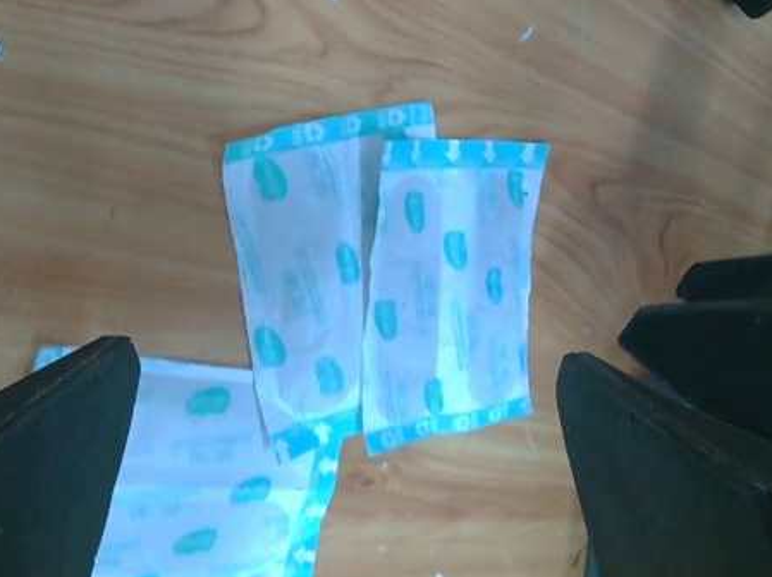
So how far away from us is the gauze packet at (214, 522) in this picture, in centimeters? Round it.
20cm
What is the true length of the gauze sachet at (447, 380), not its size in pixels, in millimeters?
87mm
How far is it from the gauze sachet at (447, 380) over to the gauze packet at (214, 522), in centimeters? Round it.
8cm
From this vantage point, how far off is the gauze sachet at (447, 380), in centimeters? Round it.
22cm
